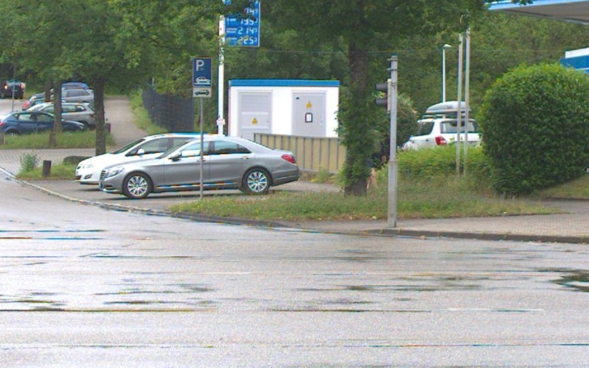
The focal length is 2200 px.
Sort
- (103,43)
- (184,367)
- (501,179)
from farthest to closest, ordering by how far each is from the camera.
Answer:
(103,43)
(501,179)
(184,367)

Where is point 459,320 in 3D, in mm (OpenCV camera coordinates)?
(1481, 1215, 19883)

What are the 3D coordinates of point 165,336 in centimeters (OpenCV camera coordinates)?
(-104, 121, 1770)

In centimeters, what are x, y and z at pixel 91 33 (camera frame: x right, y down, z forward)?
(-625, -460, 6764)

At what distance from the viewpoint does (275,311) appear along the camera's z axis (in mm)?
20225

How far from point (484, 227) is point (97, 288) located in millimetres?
15968

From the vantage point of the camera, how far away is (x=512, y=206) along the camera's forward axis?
43767 millimetres

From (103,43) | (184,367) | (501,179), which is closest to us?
(184,367)

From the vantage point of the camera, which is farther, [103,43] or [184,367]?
[103,43]

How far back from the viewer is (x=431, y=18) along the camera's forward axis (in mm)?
45996

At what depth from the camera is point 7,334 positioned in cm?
1760

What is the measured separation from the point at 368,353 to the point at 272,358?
2.73ft

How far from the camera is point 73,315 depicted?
19.9m

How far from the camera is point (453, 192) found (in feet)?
148

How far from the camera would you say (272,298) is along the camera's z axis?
71.8ft

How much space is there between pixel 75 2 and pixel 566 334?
5059 cm

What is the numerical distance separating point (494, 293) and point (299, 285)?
221 cm

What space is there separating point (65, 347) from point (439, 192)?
28117 millimetres

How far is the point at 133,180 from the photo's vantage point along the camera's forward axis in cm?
5515

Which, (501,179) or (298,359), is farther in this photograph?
(501,179)

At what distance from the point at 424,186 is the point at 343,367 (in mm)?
31808

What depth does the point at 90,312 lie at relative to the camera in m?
20.0
